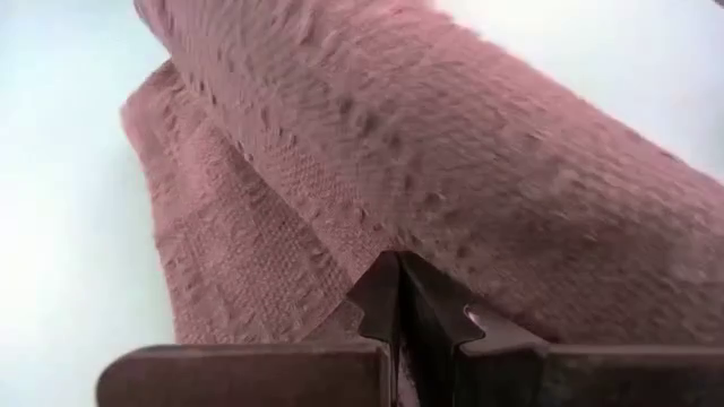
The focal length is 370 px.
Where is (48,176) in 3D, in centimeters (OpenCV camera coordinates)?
(-15.5, -1.5, 17.6)

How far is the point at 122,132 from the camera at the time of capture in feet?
0.591

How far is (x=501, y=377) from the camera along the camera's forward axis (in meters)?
0.045

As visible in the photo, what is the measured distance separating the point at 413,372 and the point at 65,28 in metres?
0.295

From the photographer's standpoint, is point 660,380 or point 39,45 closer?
point 660,380

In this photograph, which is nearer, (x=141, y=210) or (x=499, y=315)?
(x=499, y=315)

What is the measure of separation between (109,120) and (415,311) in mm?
189

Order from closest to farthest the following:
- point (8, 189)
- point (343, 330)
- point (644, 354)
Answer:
point (644, 354), point (343, 330), point (8, 189)

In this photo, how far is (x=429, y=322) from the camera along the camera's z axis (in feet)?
0.245

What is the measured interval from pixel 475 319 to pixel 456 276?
0.025 meters

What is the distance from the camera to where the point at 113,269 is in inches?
5.67

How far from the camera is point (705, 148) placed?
4.51 inches

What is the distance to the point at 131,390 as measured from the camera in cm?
3.7

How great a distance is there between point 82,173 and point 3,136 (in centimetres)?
6.9

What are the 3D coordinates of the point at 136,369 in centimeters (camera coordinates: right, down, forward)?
(-2.3, 1.6, 3.6)

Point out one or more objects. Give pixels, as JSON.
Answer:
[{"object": "roll", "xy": [453, 148]}]

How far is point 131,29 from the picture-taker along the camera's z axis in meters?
0.218

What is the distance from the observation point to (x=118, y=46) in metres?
0.214
